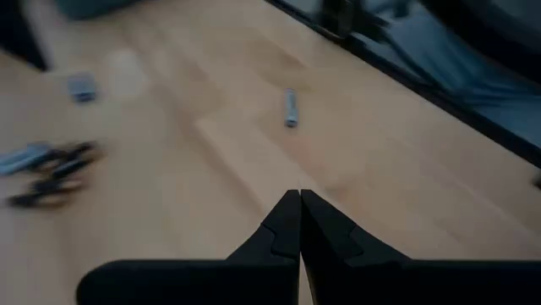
**Depth to the surface at (477, 180), please.
[A] 178.6 cm
[B] 44.1 cm
[C] 88.7 cm
[D] 21.9 cm**
D

**In this picture, how far from the camera is the surface at (89, 212)?
[A] 33.1 cm
[B] 50.1 cm
[C] 14.5 cm
[D] 21.9 cm**
D

**Estimate the distance between the camera and the surface at (527, 117).
[A] 25.2 cm
[B] 17.3 cm**
A

**Camera-to-surface at (221, 181) range?
[A] 38.3 cm
[B] 22.9 cm
[C] 13.7 cm**
B

**At what distance from the camera does the surface at (525, 199) appear?
[A] 20.8 cm
[B] 12.7 cm**
A

